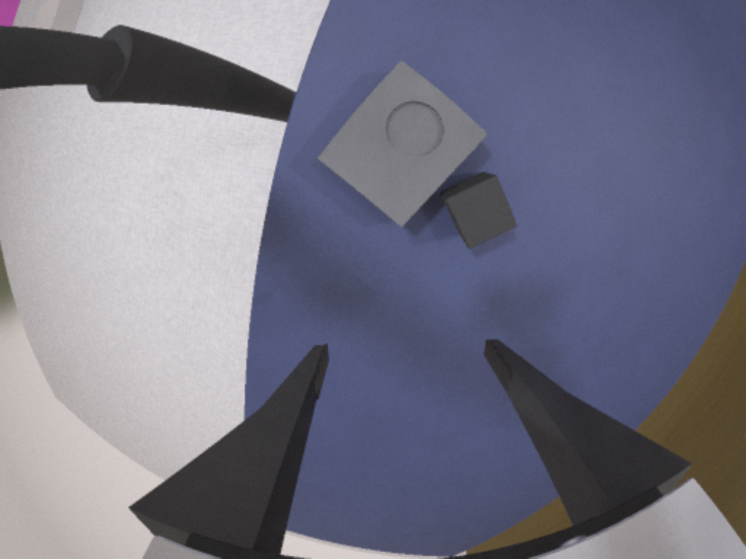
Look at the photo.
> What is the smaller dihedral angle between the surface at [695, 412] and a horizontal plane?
approx. 90°
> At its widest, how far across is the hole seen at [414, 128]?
approx. 38 mm
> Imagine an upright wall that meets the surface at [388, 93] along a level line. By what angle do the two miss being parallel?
approx. 90°
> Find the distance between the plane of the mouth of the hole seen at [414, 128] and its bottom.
approx. 4 mm
